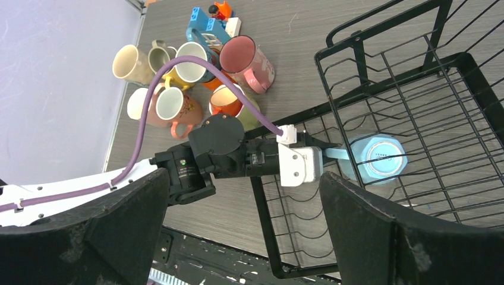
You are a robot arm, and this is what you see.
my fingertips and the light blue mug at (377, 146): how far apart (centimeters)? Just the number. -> 27.3
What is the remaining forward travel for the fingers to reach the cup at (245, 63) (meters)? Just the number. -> 0.373
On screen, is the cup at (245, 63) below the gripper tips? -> no
